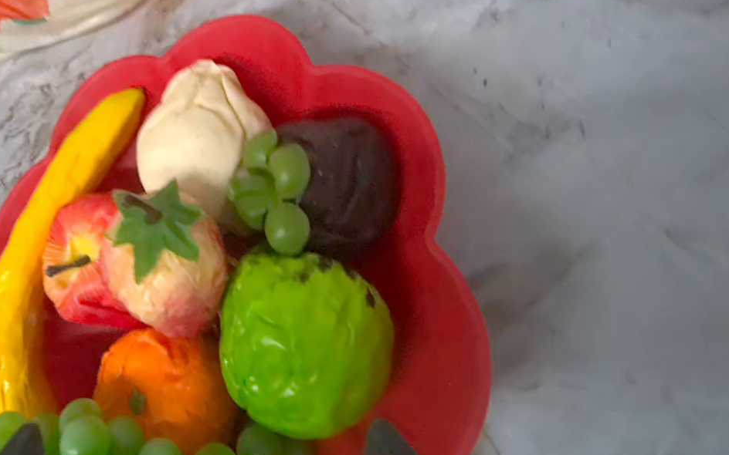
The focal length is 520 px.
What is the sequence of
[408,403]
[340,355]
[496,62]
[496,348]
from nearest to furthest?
[340,355] < [408,403] < [496,348] < [496,62]

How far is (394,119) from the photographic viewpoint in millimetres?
223

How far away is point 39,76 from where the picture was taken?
1.123 ft

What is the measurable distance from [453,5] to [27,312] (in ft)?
0.86

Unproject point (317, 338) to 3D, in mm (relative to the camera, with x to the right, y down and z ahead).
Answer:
(-18, 35, 189)

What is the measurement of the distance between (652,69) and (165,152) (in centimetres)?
20.7

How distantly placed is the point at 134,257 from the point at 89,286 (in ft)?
0.21

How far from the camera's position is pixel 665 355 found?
0.771ft

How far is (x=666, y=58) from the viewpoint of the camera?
25.3 centimetres

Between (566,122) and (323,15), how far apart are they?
5.17 inches

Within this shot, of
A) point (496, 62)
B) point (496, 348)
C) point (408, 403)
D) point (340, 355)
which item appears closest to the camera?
point (340, 355)

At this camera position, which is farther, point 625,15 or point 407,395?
point 625,15

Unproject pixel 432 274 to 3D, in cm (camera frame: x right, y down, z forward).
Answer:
(2.1, 1.5, 20.8)

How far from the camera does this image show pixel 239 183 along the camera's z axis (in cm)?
20.0

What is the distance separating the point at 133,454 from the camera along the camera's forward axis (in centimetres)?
19.8

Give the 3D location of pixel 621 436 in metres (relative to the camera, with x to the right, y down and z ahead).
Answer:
(0.085, 0.067, 0.233)

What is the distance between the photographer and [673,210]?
243 millimetres

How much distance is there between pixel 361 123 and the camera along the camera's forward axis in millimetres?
219

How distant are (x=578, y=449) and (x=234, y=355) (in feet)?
0.42

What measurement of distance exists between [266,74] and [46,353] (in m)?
0.18

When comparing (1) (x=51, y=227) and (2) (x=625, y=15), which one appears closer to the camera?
(1) (x=51, y=227)

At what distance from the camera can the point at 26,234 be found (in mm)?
229

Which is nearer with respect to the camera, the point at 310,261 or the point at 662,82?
the point at 310,261
